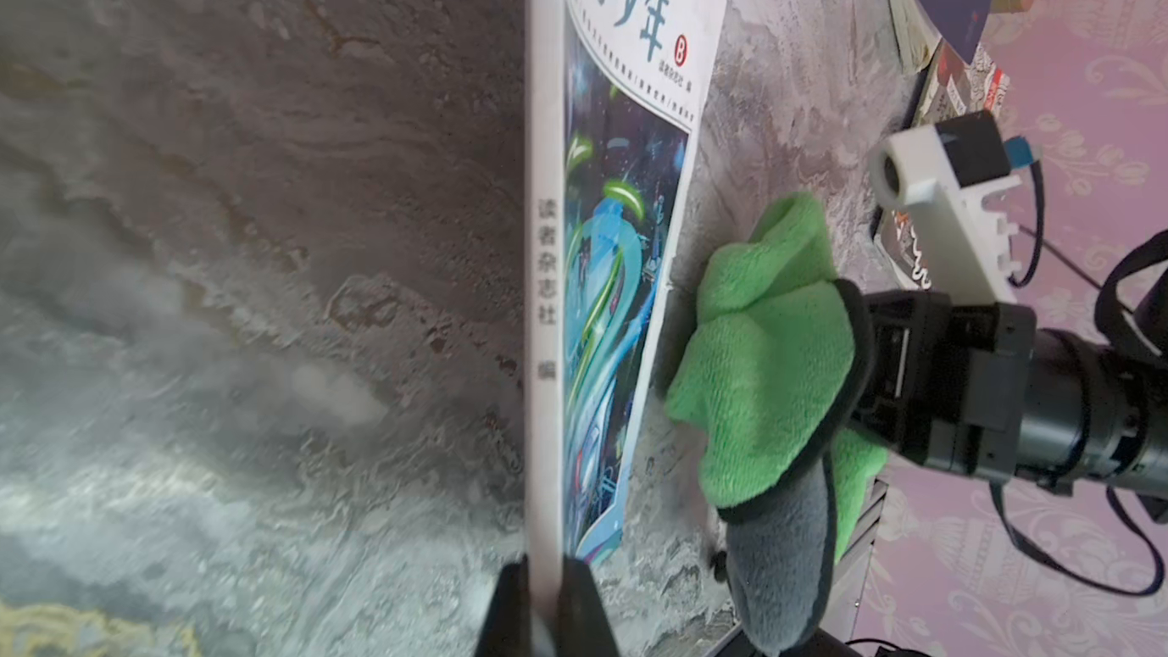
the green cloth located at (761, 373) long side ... 138 mm
